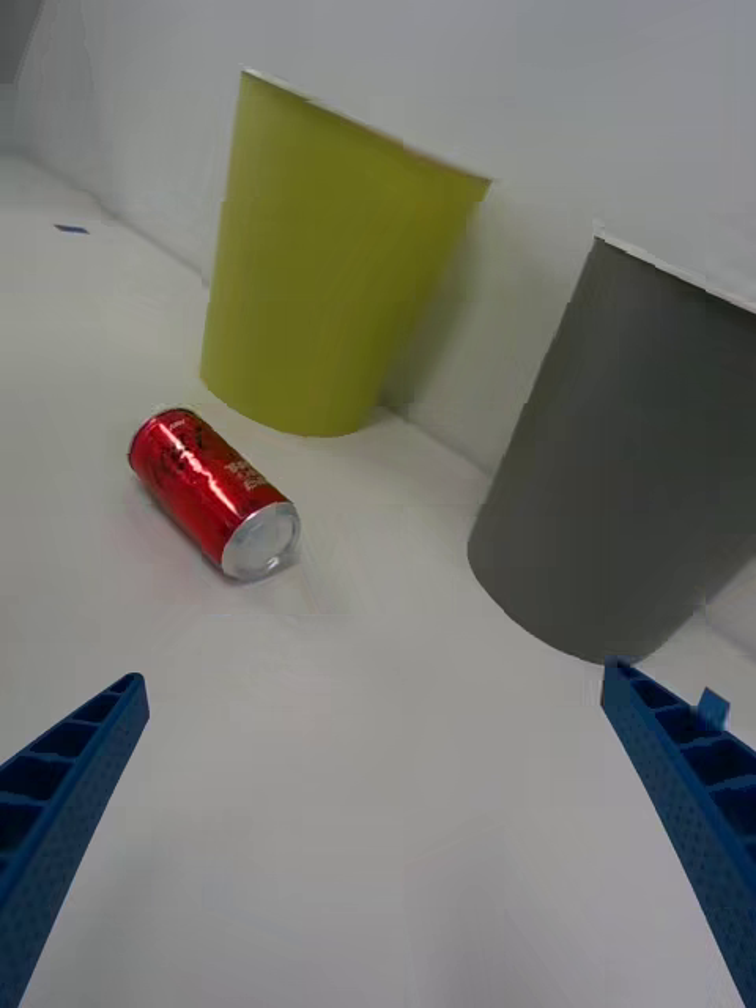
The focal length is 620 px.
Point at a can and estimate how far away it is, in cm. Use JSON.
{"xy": [235, 515], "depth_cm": 31.9}
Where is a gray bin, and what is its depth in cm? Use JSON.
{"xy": [630, 474], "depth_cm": 33.8}
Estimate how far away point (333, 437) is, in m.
0.54
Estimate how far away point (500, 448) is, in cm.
58.3
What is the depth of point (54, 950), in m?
0.19
